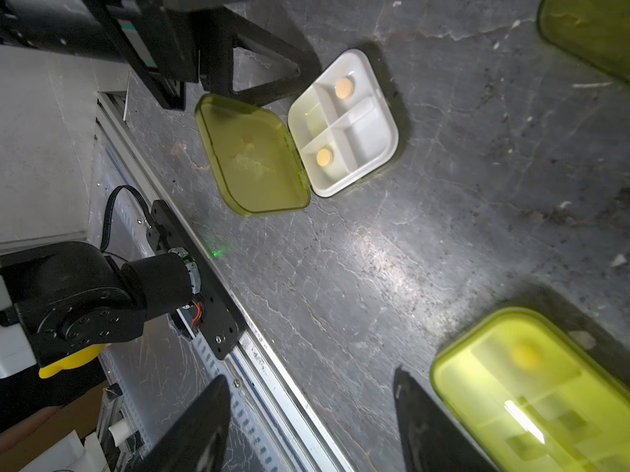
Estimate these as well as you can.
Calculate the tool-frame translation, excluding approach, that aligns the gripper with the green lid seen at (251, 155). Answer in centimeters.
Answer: In the end effector's frame, pointing the fingers straight at the green lid seen at (251, 155) calls for a shift of 4.4 centimeters to the left and 5.5 centimeters up.
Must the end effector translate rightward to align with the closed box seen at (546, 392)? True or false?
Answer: True
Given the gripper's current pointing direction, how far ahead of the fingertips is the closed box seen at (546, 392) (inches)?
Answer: About 0.8 inches.
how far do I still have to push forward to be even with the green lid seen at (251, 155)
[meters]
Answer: About 0.111 meters, forward only.
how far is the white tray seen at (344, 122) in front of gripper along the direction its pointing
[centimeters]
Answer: 11.6 centimeters or so.
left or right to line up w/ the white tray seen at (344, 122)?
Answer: I'd say right.
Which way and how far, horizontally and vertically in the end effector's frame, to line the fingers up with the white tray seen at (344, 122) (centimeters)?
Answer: It's 1.5 centimeters to the right and 7.4 centimeters up in the gripper's frame.
